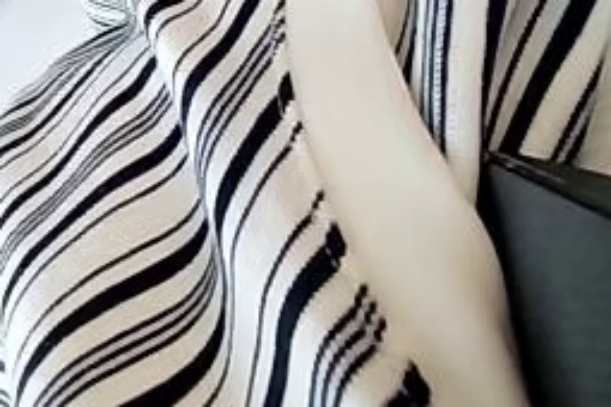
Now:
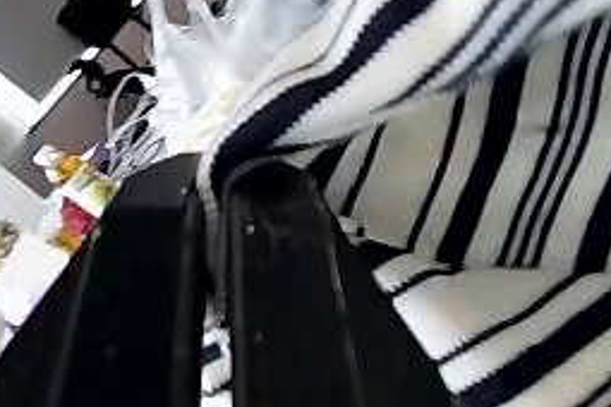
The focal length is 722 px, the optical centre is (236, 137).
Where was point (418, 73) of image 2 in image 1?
moved
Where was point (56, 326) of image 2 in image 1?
on the gripper
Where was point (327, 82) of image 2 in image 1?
moved
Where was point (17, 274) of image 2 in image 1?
out of view
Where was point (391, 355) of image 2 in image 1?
on the gripper
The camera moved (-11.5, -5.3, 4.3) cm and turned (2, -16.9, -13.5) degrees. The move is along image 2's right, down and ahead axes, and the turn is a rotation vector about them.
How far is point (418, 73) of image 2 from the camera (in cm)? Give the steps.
In image 1: it moved, so can't triangulate
Depth ≈ 8.6 cm
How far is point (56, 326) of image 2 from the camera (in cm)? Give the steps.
In image 1: it moves with the camera, so can't triangulate
Depth ≈ 6.4 cm
